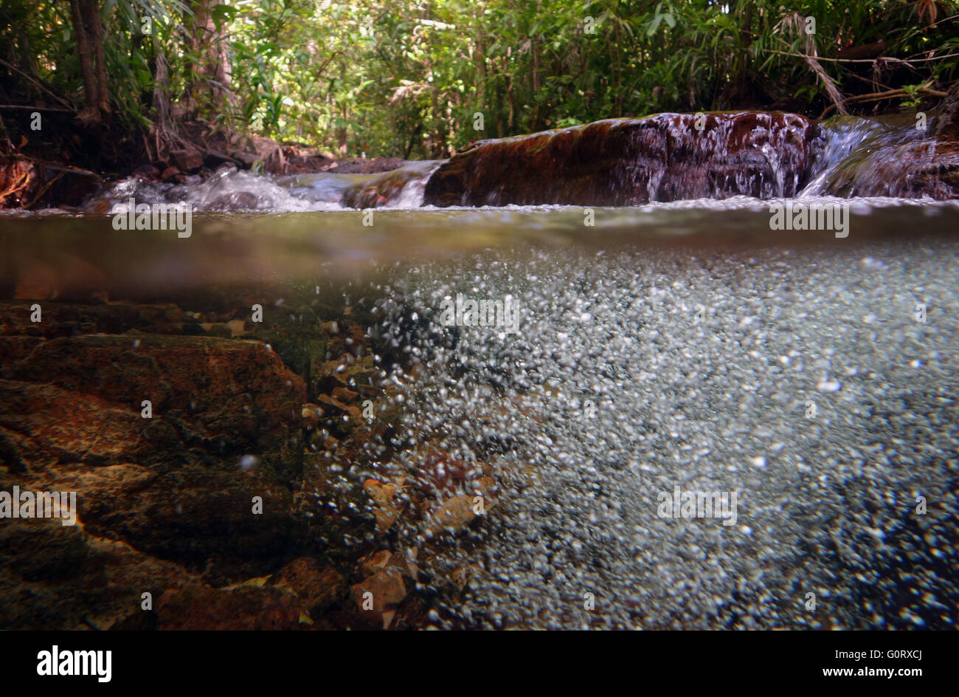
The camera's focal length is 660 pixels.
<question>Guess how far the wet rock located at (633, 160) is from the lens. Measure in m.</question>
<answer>2.045 m.</answer>
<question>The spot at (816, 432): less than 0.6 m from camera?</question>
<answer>No.</answer>
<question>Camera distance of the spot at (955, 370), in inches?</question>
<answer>36.0 in.</answer>
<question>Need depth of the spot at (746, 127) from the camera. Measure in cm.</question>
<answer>195.2 cm.</answer>
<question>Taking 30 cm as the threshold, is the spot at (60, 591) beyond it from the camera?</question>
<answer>Yes.</answer>
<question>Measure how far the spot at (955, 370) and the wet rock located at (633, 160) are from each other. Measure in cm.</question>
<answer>130.0 cm.</answer>
